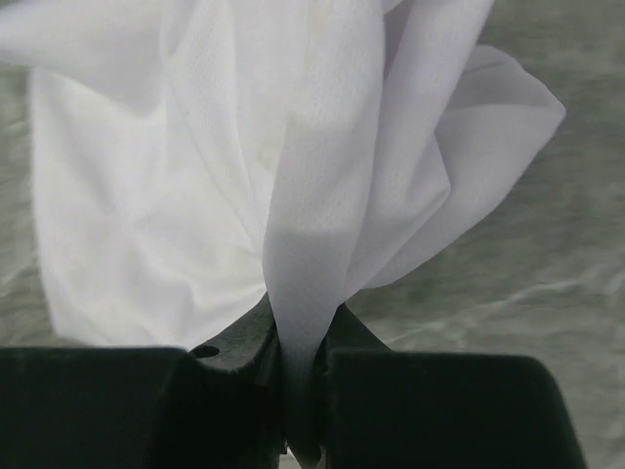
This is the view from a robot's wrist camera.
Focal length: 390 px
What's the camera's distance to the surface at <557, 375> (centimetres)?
Roughly 23.0 centimetres from the viewpoint.
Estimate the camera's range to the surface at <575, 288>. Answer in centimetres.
21.2 centimetres, roughly.
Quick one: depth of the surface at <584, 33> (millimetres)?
173 millimetres from the camera.
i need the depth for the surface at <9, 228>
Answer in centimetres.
Maybe 22.1 centimetres.
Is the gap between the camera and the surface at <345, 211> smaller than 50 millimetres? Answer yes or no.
no
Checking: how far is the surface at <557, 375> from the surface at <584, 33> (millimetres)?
About 187 millimetres.
